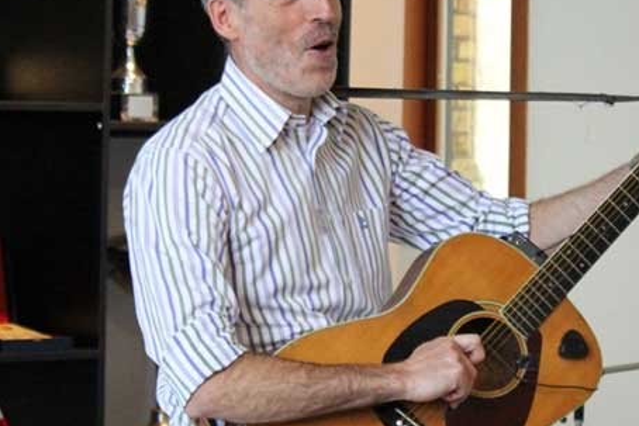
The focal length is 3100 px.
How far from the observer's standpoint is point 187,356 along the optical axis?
4.14 m

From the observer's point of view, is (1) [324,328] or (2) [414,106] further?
(2) [414,106]

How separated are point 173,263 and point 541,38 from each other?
484cm

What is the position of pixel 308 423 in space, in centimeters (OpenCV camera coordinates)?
(-1, 29, 431)

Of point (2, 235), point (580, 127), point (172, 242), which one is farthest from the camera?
point (580, 127)

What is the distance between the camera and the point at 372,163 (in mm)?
4702

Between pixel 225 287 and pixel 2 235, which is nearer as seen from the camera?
pixel 225 287

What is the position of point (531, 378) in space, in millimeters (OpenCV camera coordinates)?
(319, 250, 4660)

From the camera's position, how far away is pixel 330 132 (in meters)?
4.61

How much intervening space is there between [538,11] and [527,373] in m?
4.35

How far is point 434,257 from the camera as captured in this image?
456cm

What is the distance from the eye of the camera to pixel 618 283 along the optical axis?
341 inches

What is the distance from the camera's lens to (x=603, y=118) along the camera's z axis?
28.6 ft

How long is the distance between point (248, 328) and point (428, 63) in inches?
195

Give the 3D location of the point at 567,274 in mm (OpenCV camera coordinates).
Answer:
(373, 93, 4645)

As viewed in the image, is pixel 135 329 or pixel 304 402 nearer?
pixel 304 402

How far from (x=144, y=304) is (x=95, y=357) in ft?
8.81

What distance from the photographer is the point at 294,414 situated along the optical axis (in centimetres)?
421

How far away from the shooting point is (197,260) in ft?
13.7

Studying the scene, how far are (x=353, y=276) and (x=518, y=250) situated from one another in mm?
332

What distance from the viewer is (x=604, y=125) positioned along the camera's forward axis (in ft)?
28.6

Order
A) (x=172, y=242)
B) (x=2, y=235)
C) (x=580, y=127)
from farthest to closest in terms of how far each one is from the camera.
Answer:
(x=580, y=127), (x=2, y=235), (x=172, y=242)

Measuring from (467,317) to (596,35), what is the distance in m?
4.22
